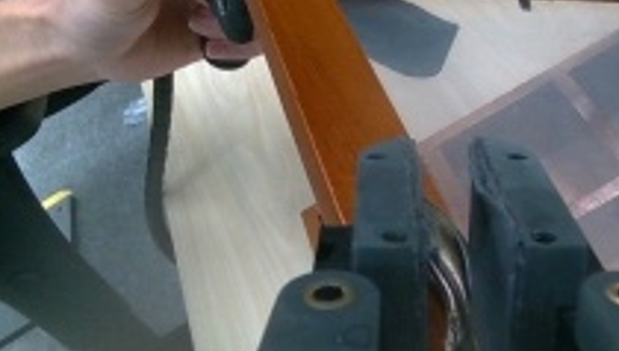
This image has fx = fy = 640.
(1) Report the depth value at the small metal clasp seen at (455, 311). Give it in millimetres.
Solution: 104 mm
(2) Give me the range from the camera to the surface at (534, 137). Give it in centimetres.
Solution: 19 cm
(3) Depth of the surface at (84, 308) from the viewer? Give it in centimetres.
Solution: 56 cm
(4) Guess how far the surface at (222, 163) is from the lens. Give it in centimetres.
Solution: 42 cm
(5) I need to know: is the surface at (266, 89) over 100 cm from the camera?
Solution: no
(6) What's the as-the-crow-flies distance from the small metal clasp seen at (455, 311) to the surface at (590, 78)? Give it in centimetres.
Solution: 14 cm
